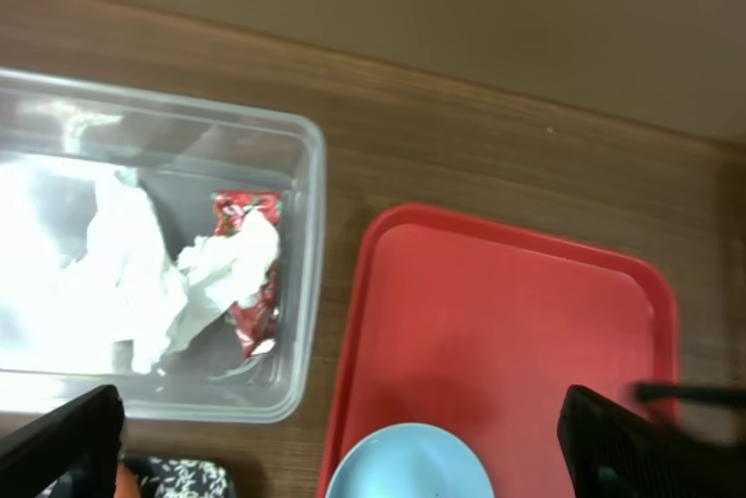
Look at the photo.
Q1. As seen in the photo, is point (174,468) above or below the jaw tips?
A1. Below

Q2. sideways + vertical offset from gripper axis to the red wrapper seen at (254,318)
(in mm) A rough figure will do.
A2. Left by 67 mm, down by 118 mm

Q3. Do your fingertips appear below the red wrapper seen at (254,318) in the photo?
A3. Yes

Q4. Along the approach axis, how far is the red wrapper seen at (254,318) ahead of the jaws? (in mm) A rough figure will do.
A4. Approximately 203 mm

